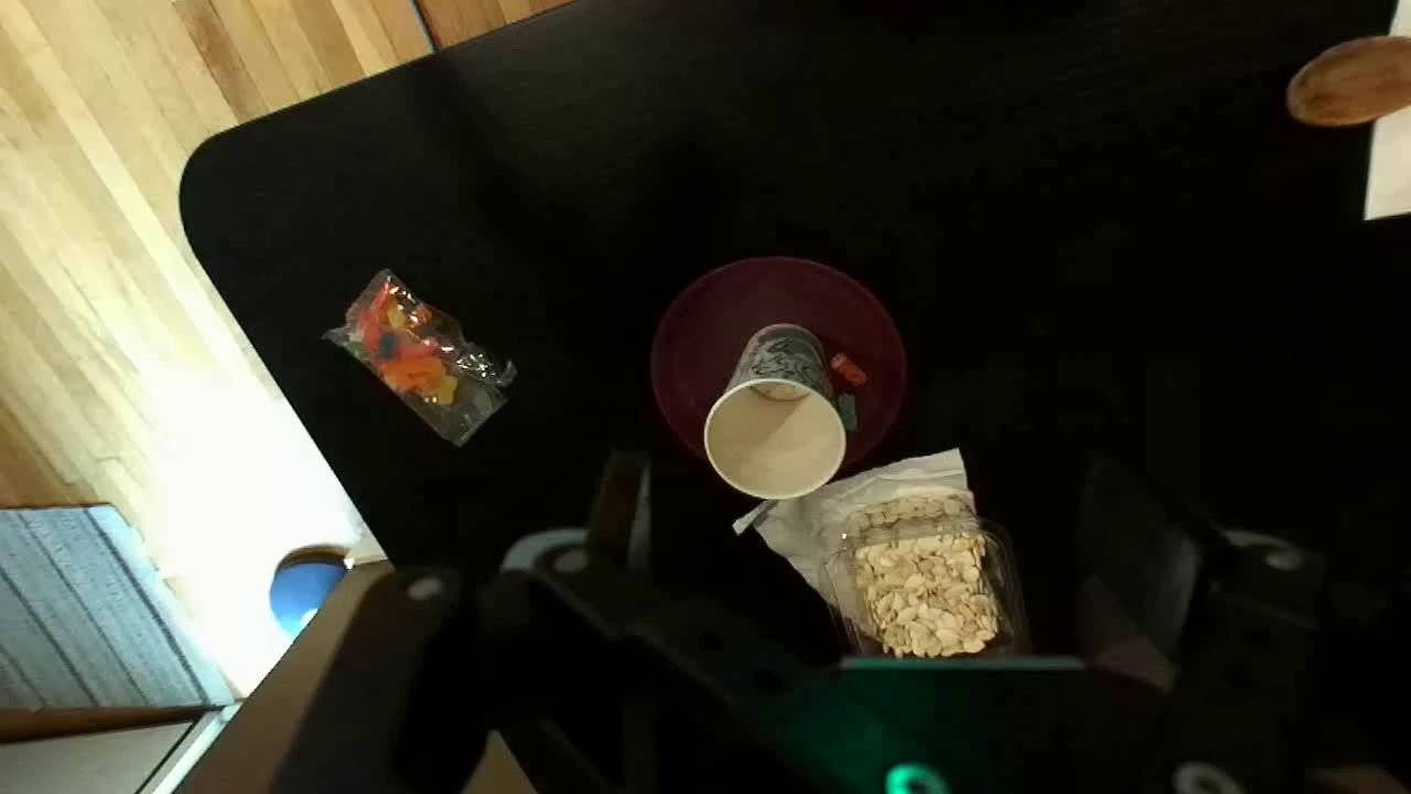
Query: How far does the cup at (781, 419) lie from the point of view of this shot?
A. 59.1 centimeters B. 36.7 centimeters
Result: A
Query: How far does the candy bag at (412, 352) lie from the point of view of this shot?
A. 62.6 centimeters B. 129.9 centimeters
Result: A
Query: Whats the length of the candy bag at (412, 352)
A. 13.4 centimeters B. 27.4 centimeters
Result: A
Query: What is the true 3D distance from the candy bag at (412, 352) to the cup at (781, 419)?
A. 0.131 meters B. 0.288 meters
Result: B
